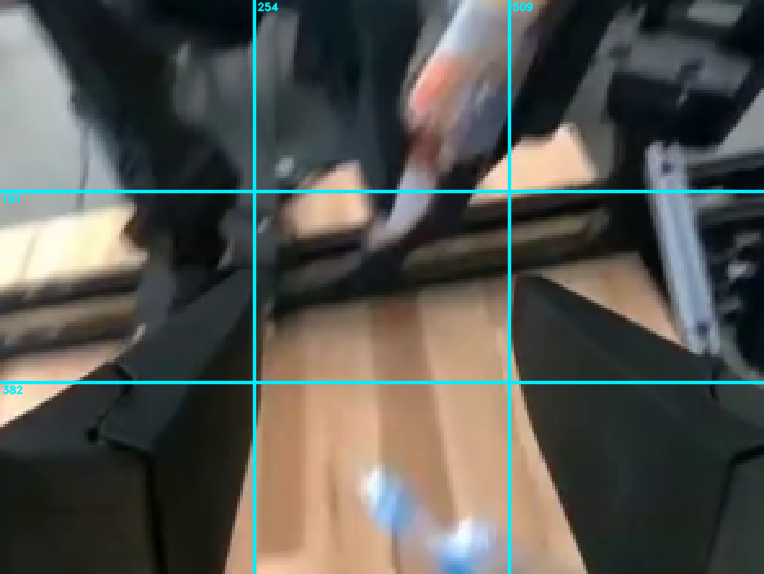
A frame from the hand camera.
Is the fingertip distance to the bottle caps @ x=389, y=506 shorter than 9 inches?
No
